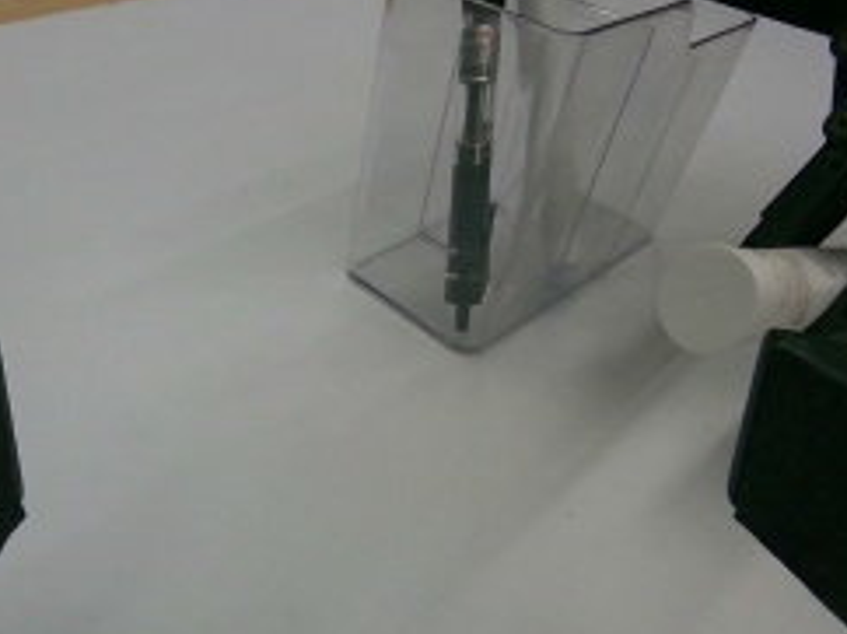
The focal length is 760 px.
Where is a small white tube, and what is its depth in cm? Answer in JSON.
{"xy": [736, 292], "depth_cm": 17.8}
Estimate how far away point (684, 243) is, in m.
0.316
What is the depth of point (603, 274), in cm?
29.2
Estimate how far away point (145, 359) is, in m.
0.234
